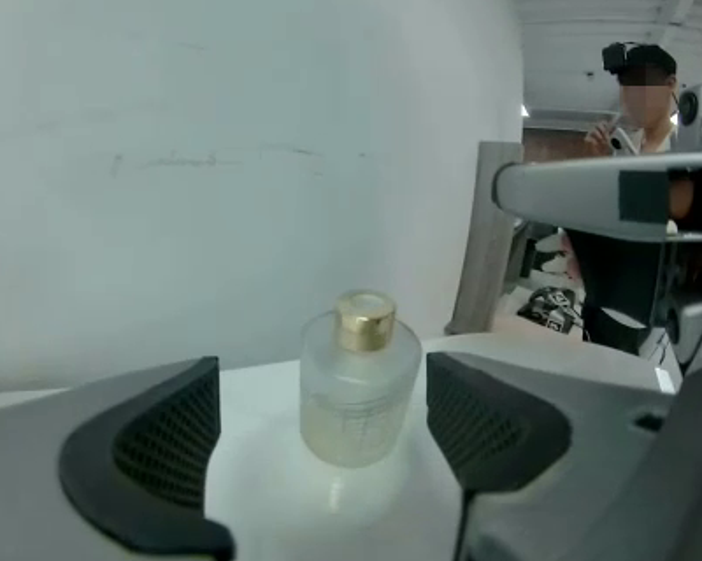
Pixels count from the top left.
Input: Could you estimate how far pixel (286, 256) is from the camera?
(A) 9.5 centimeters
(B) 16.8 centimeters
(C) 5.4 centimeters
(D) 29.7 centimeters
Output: D
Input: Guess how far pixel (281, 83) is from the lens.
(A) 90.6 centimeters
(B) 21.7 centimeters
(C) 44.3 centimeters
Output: B
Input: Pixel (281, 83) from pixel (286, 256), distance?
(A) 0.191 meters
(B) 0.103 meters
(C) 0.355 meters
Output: A
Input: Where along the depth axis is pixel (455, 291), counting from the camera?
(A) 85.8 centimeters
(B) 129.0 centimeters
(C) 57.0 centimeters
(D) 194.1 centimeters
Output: A
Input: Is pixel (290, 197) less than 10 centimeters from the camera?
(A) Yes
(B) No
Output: B
